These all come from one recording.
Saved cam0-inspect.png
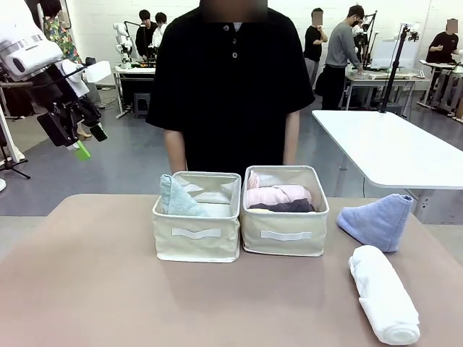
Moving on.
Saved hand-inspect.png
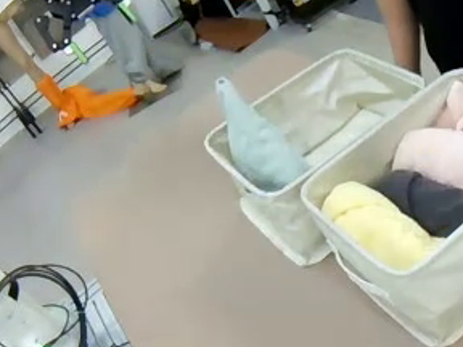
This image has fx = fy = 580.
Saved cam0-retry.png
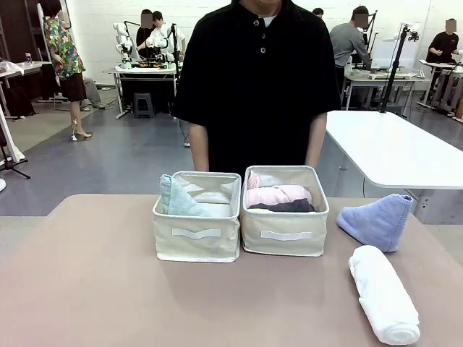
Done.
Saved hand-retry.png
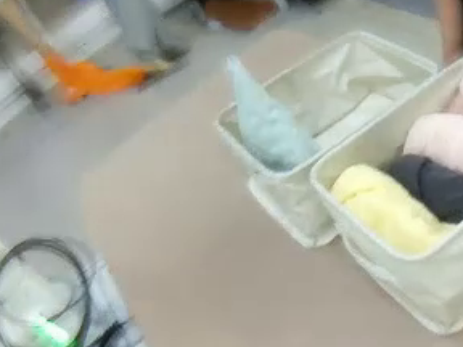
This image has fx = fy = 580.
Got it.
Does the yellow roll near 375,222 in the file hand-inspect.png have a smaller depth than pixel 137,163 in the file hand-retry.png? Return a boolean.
true
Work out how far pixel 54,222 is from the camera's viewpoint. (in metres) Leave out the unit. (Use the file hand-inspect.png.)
3.1
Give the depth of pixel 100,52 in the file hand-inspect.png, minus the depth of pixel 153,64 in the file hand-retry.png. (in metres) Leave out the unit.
0.9
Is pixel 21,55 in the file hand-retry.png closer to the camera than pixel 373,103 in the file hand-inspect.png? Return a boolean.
false
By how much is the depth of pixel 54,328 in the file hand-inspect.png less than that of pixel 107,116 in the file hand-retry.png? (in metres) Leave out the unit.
2.5
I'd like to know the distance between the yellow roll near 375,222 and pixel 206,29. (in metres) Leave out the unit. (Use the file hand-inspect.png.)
3.3
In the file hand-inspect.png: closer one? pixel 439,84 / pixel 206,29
pixel 439,84
